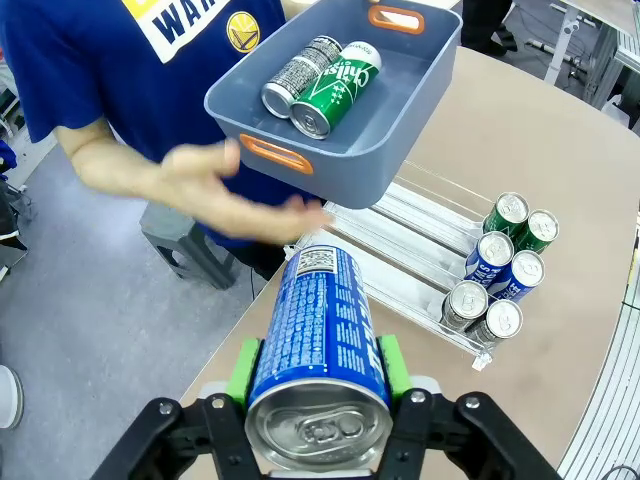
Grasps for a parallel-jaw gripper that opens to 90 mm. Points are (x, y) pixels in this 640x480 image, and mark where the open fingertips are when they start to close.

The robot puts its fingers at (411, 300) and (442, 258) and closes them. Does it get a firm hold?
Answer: No

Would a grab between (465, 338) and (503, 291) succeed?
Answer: Yes

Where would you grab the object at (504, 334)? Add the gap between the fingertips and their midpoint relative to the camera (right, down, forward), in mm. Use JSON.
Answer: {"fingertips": [[497, 298], [508, 347]], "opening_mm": 70, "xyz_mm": [250, 110, 444]}

